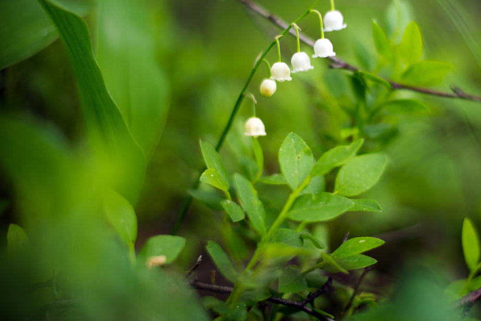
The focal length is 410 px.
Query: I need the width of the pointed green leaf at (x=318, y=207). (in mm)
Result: 9
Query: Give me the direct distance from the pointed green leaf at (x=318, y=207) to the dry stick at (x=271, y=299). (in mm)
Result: 38
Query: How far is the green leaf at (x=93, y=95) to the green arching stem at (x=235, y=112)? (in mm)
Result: 57
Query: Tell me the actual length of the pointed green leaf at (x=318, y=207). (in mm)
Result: 22
